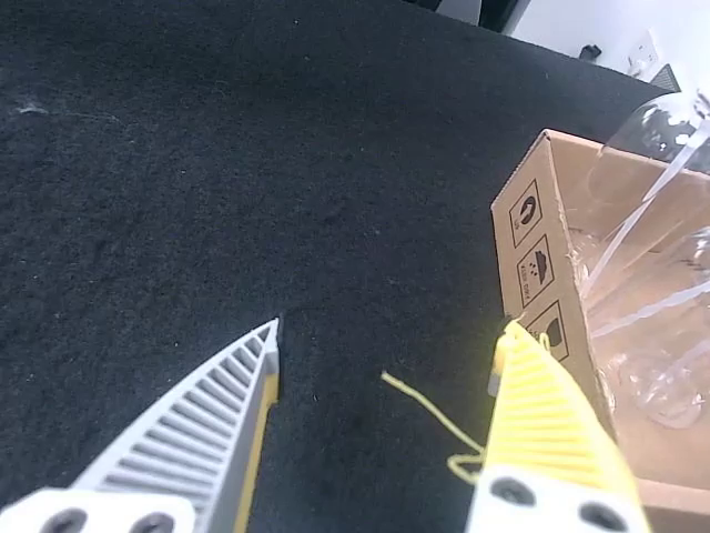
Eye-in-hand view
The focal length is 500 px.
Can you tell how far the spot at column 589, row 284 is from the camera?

~24.1 centimetres

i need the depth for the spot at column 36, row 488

~15.2 centimetres

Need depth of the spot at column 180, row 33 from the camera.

~30.4 centimetres

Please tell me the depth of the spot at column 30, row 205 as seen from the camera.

~21.0 centimetres

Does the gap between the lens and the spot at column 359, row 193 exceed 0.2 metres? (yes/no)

yes

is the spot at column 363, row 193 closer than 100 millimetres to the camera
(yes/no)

no

